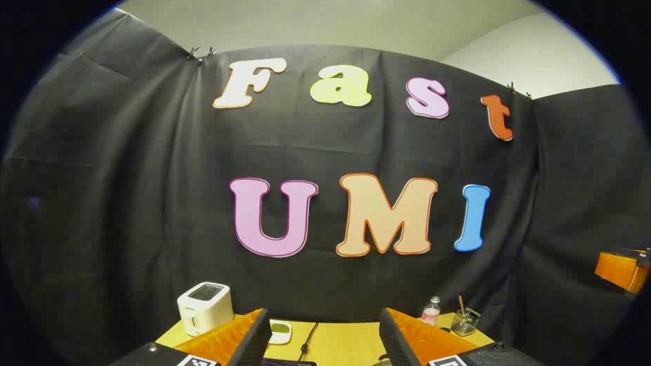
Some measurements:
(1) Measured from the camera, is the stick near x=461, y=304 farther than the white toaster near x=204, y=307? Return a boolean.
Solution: True
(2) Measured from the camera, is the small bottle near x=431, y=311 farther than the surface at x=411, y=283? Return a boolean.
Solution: False
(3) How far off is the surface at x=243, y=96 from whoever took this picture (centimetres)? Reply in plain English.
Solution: Measured from the camera, the surface at x=243, y=96 is 79.6 centimetres away.
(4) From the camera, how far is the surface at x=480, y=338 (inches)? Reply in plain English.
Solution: The z-distance from the camera to the surface at x=480, y=338 is 18.2 inches.
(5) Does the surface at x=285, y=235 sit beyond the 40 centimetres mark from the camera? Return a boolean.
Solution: True
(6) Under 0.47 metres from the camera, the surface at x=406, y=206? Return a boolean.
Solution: False
